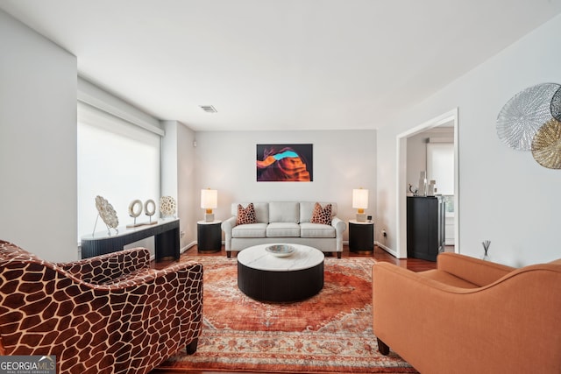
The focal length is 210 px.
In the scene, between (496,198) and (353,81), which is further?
(353,81)

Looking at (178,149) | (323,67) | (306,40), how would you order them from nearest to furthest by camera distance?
(306,40) → (323,67) → (178,149)

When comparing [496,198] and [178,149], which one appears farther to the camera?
[178,149]

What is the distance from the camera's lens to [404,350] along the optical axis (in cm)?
129

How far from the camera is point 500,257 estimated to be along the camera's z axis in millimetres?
1909

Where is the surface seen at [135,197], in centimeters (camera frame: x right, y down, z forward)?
(-223, 16, 329)

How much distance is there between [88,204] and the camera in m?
2.51

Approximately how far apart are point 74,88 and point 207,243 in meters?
2.79

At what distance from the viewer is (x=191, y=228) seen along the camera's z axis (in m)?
4.42

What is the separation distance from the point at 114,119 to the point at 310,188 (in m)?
3.47

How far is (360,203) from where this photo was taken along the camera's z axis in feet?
13.2

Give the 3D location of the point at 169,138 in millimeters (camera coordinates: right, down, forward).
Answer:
(-2026, -881, 3904)

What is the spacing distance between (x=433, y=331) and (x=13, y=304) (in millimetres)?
1894

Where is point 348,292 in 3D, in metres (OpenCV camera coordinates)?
(0.78, 1.20, 2.45)

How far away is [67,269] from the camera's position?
146cm

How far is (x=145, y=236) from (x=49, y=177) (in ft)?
4.15

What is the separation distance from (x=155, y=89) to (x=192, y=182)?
219cm

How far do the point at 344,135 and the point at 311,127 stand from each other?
757 millimetres

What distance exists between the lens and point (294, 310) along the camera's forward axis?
208cm

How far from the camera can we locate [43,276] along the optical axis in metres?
0.90

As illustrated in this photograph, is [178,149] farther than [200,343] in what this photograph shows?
Yes

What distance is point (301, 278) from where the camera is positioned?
2.21m

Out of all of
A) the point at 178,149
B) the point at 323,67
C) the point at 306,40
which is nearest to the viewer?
the point at 306,40
